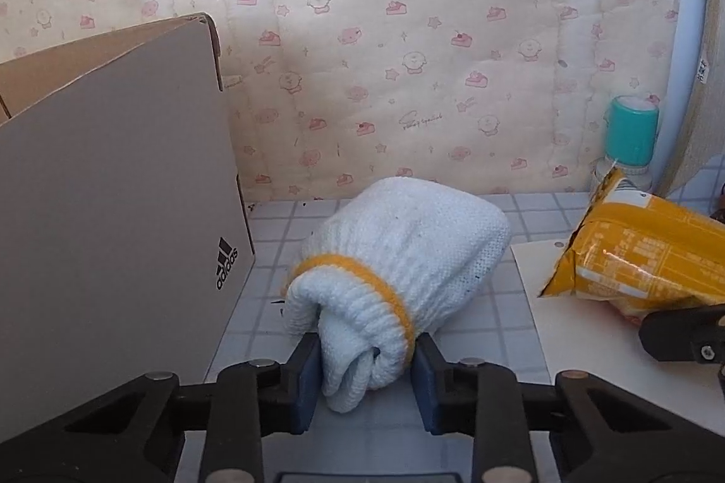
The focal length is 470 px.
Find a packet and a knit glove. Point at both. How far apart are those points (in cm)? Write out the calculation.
Packet: pixel (638, 250), depth ≈ 14.5 cm
Knit glove: pixel (406, 254), depth ≈ 15.1 cm
Difference in the image plane ≈ 8.2 cm
Depth difference = 15.1 - 14.5 = 0.6 cm
Distance = sqrt(difference in the image plane^2 + depth difference^2) = sqrt(8.2^2 + 0.6^2) = 8.2 cm
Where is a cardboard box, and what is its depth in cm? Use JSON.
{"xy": [52, 220], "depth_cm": 8.6}
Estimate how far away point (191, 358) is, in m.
0.158
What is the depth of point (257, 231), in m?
0.250
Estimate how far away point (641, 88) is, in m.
0.218
